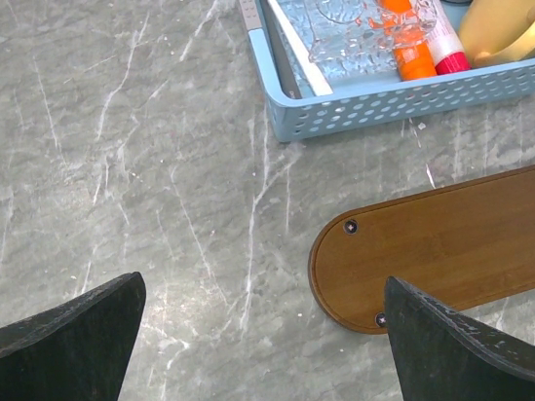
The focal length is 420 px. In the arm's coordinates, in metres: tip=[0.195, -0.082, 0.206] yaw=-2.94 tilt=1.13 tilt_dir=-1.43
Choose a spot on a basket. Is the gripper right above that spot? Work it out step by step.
Basket: pixel (379, 99)
Going straight down, the gripper lands at: (242, 315)
Gap right in the picture ≈ 0.099 m
Gap up in the picture ≈ 0.163 m
Picture right, in the arm's axes = (cos(yaw), sin(yaw)) = (cos(-2.94), sin(-2.94)) = (-0.980, -0.200)
Picture up, in the arm's axes = (-sin(yaw), cos(yaw)) = (0.200, -0.980)
Move = gap right × picture right + gap up × picture up = 0.099 × (-0.980, -0.200) + 0.163 × (0.200, -0.980) = (-0.064, -0.180) m
Goal = tip + move = (0.195, -0.082) + (-0.064, -0.180) = (0.131, -0.262) m
Length of the move = √((-0.064)² + (-0.180)²) = 0.191 m
Lined up (within 0.02 m)? 0.191 ≥ 0.02, so no
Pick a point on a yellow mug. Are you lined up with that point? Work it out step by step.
Yellow mug: pixel (512, 28)
Going straight down, the gripper lands at: (242, 315)
Gap right in the picture ≈ 0.202 m
Gap up in the picture ≈ 0.221 m
Picture right, in the arm's axes = (cos(yaw), sin(yaw)) = (cos(-2.94), sin(-2.94)) = (-0.980, -0.200)
Picture up, in the arm's axes = (-sin(yaw), cos(yaw)) = (0.200, -0.980)
Move = gap right × picture right + gap up × picture up = 0.202 × (-0.980, -0.200) + 0.221 × (0.200, -0.980) = (-0.154, -0.257) m
Goal = tip + move = (0.195, -0.082) + (-0.154, -0.257) = (0.041, -0.339) m
Length of the move = √((-0.154)² + (-0.257)²) = 0.300 m
Lined up (within 0.02 m)? 0.300 ≥ 0.02, so no
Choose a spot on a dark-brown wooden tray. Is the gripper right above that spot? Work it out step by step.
Dark-brown wooden tray: pixel (488, 237)
Going straight down, the gripper lands at: (242, 315)
Gap right in the picture ≈ 0.201 m
Gap up in the picture ≈ 0.065 m
Picture right, in the arm's axes = (cos(yaw), sin(yaw)) = (cos(-2.94), sin(-2.94)) = (-0.980, -0.200)
Picture up, in the arm's axes = (-sin(yaw), cos(yaw)) = (0.200, -0.980)
Move = gap right × picture right + gap up × picture up = 0.201 × (-0.980, -0.200) + 0.065 × (0.200, -0.980) = (-0.184, -0.104) m
Goal = tip + move = (0.195, -0.082) + (-0.184, -0.104) = (0.011, -0.186) m
Length of the move = √((-0.184)² + (-0.104)²) = 0.211 m
Lined up (within 0.02 m)? 0.211 ≥ 0.02, so no
